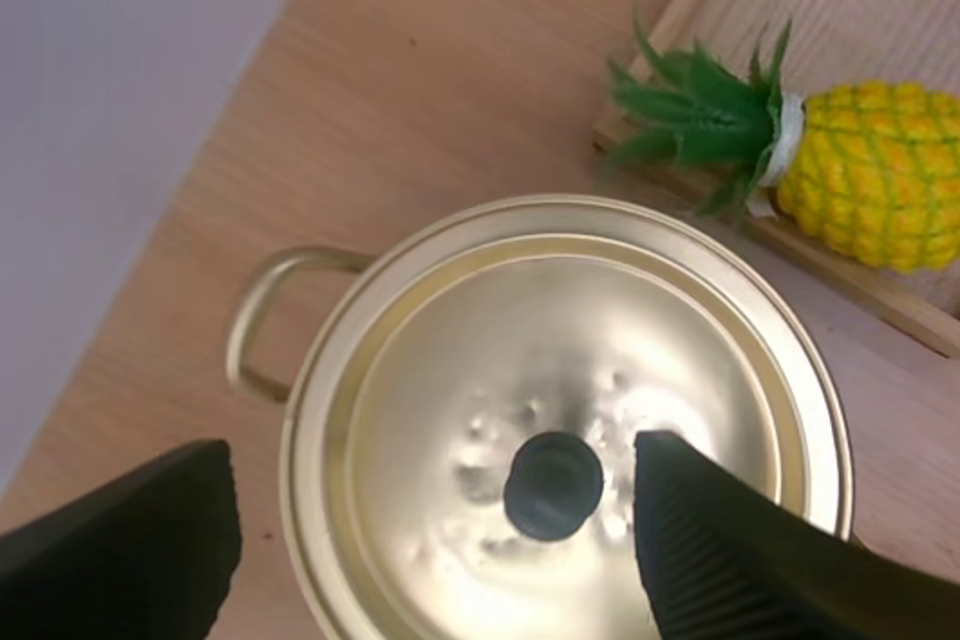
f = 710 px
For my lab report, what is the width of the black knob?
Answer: about 1 inch
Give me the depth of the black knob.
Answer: about 7 inches
